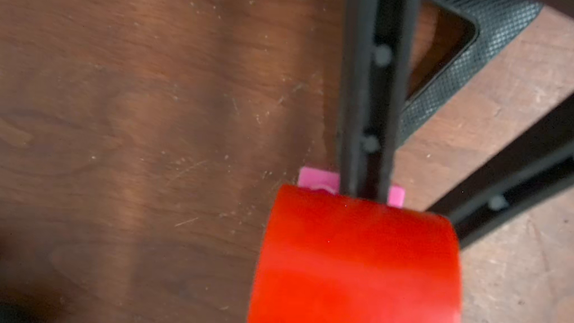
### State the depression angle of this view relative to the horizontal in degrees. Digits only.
82

